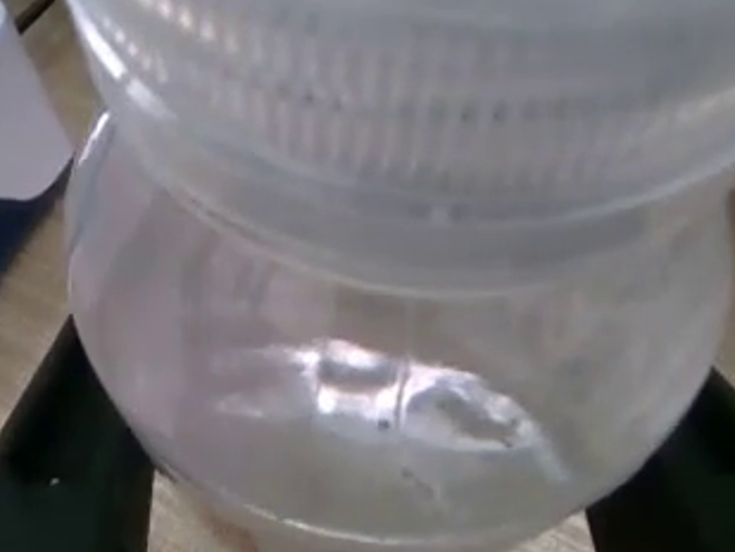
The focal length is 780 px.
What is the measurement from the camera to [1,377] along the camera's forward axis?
8.37 inches

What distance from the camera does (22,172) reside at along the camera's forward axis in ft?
0.71

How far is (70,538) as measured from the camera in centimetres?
7.2

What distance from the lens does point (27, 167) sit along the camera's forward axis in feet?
0.71

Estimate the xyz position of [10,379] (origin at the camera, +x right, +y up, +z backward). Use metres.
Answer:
(-0.102, -0.030, -0.213)

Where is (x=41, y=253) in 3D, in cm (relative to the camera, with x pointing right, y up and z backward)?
(-10.0, 0.7, -23.0)

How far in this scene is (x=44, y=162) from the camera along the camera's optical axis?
8.76 inches

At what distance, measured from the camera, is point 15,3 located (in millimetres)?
274

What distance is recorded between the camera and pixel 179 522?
0.652 feet

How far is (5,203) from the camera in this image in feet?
0.70

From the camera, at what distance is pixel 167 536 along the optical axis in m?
0.20
